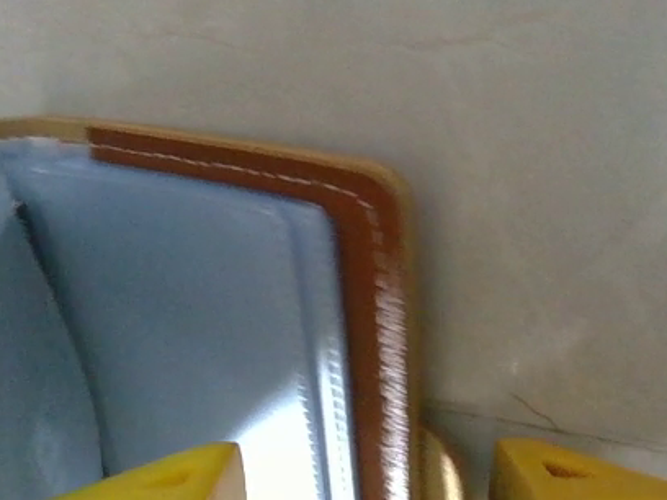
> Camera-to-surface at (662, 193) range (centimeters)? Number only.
7
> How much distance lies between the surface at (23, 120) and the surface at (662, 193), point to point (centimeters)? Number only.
10
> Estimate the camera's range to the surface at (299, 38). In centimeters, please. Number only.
8
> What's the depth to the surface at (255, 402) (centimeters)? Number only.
10
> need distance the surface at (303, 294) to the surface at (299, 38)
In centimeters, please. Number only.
3
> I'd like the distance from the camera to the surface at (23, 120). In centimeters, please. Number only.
11
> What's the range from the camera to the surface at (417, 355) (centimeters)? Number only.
9
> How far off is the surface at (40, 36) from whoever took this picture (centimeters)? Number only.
11
